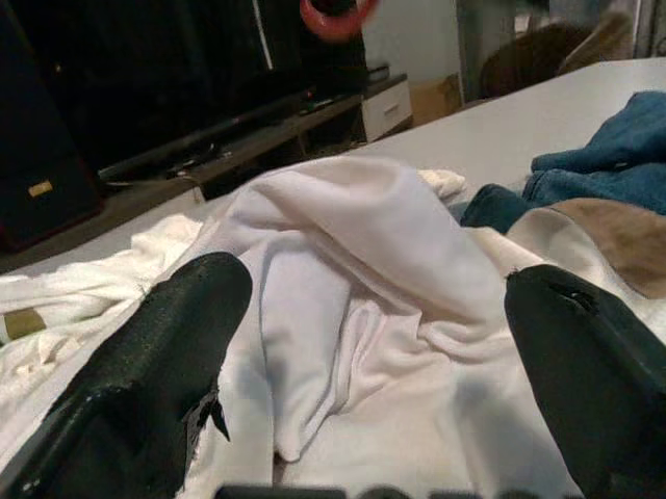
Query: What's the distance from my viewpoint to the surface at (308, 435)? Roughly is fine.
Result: Maybe 7 in.
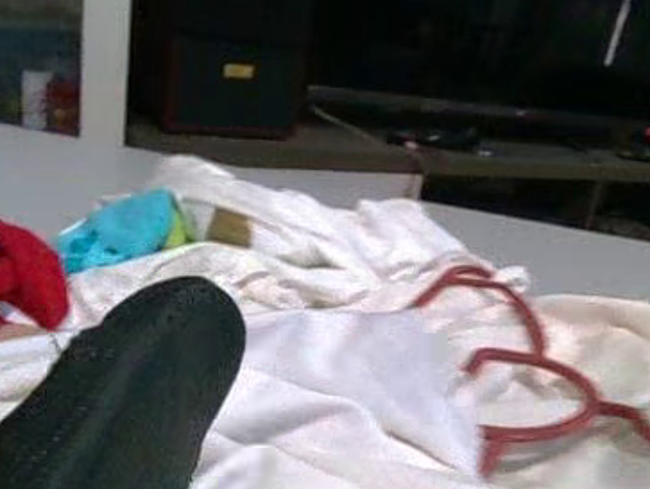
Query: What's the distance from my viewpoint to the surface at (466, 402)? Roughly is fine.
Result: Maybe 12 in.
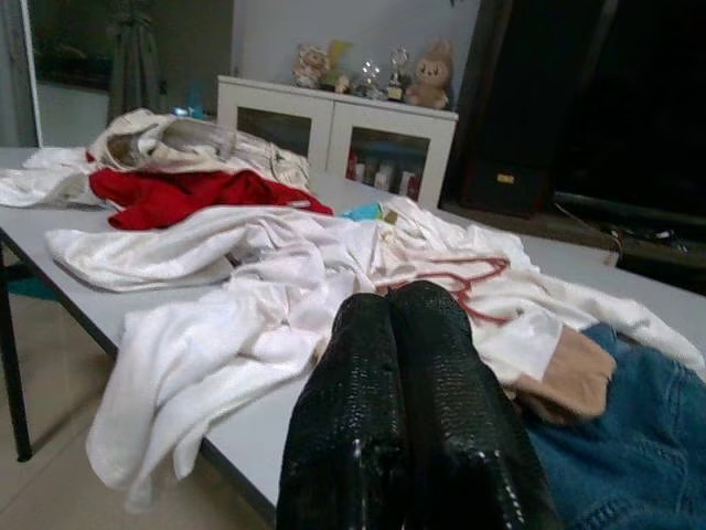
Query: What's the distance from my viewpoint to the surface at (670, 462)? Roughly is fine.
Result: Maybe 12 in.
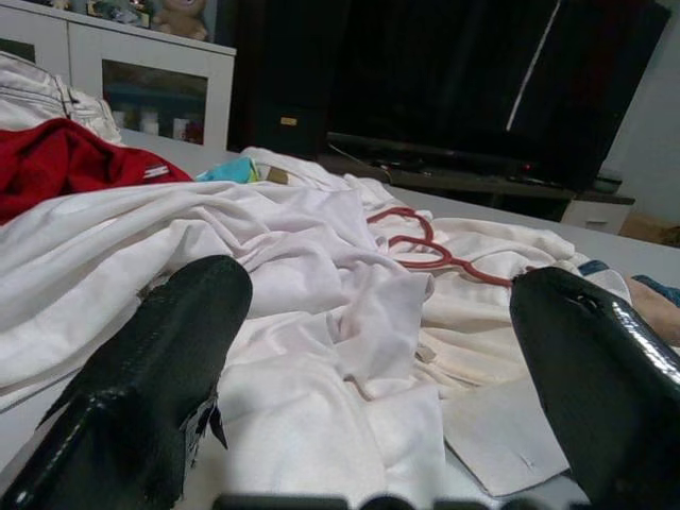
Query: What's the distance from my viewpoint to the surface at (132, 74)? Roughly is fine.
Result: Maybe 44 in.
